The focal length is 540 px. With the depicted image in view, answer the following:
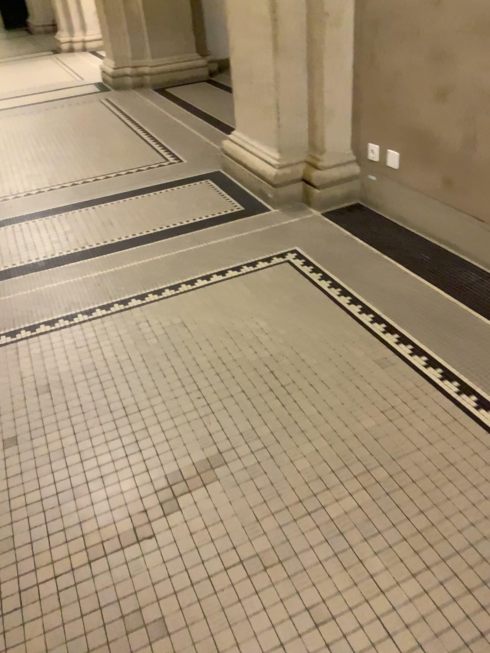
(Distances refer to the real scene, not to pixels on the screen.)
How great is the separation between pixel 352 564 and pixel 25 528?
0.88 meters

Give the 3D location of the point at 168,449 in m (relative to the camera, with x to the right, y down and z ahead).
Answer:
(-0.23, 0.40, 1.69)

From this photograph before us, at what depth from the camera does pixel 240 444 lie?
1.68m

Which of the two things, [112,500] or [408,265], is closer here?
[112,500]

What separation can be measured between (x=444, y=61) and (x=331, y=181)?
0.90m

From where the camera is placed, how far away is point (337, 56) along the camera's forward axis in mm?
2768

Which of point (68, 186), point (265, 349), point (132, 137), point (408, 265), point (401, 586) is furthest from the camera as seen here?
point (132, 137)

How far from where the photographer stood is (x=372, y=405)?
177cm

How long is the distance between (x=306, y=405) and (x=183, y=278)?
104cm

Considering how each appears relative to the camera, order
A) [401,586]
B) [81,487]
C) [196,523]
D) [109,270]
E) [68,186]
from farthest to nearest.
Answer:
[68,186] → [109,270] → [81,487] → [196,523] → [401,586]

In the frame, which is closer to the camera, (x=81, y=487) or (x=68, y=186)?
(x=81, y=487)

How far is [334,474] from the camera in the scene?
155cm

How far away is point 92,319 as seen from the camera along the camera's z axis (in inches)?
92.6

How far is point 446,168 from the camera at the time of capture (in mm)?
2426

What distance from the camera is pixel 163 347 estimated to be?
7.02 feet

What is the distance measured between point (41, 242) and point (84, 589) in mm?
2183

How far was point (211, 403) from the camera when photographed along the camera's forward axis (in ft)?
6.05

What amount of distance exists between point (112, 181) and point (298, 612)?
324 centimetres

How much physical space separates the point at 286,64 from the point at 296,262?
1.13 m

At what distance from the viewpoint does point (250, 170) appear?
341 centimetres

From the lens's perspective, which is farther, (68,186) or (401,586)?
(68,186)

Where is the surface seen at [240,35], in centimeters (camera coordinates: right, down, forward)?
(-2, -158, 303)

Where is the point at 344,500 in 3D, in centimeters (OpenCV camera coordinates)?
(27, 49, 148)
